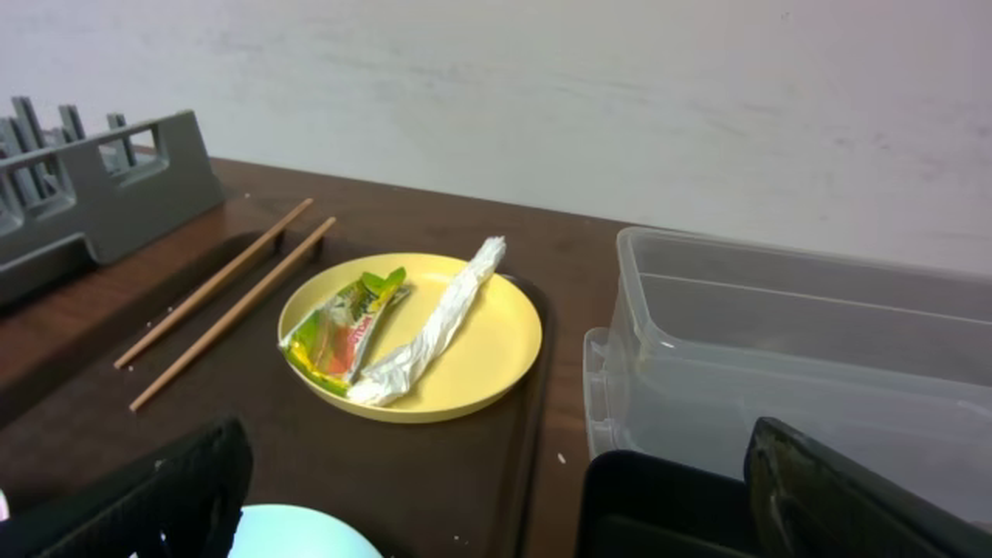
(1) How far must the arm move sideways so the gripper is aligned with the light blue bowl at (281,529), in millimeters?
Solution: 82 left
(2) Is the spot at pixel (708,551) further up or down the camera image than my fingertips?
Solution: down
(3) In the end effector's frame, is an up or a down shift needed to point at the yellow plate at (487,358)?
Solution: down
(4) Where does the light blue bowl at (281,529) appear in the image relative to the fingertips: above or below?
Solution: below
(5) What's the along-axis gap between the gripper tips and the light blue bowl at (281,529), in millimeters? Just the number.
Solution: 63
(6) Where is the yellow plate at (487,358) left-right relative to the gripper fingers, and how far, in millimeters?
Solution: 4 left
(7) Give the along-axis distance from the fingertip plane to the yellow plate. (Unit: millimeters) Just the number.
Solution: 231
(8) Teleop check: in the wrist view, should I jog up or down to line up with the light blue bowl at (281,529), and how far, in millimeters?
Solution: 99 down
